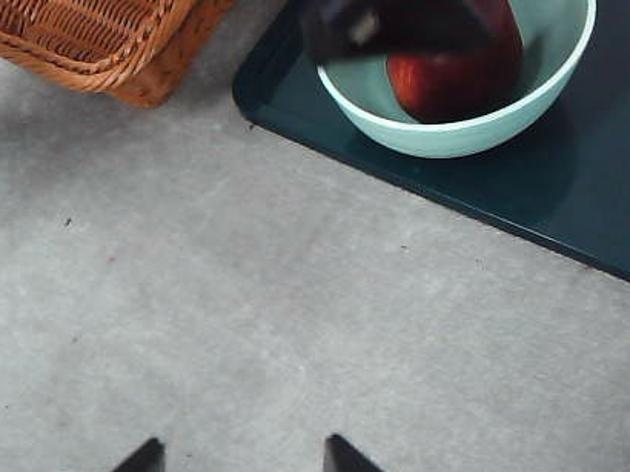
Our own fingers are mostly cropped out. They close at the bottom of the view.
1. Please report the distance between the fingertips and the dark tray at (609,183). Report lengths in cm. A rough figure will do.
Straight-line range from the fingertips to the dark tray at (609,183): 26 centimetres.
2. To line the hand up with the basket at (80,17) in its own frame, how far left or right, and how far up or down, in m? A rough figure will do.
The in-plane displacement from the gripper axis to the basket at (80,17) amounts to 0.11 metres to the left and 0.08 metres up.
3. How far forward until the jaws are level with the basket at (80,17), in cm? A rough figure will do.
Measured along the approach axis, the fingertips are short of the basket at (80,17) by 40 centimetres.
